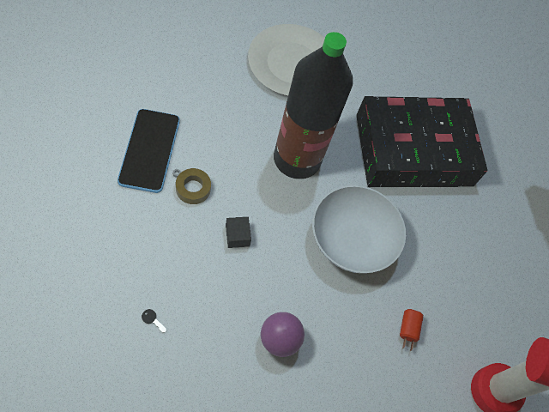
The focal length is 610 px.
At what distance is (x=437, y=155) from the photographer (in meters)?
1.072

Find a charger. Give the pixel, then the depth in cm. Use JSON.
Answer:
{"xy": [411, 326], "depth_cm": 96.7}

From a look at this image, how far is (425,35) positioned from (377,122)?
312mm

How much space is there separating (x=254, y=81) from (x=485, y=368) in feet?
2.125

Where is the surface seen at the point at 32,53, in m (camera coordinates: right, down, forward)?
(-0.447, -0.281, 1.128)

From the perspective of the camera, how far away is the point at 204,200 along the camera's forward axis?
1.040m

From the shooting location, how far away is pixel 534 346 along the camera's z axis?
0.807m

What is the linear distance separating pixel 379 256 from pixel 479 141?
11.27 inches

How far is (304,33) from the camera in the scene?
1.221 meters

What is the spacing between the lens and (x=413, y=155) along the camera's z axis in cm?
106.5

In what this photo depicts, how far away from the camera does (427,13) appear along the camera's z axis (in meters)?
1.307

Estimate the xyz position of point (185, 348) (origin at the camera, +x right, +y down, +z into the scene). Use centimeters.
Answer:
(-13.5, 21.5, 92.9)

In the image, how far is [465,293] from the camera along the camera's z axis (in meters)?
1.030

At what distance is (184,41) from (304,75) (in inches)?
15.90

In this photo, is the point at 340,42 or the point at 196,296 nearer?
the point at 340,42

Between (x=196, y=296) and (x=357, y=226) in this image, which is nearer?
(x=196, y=296)

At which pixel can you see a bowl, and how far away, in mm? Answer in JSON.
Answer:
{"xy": [358, 229], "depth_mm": 1052}

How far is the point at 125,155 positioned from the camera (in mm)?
1051

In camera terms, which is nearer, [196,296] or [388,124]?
[196,296]
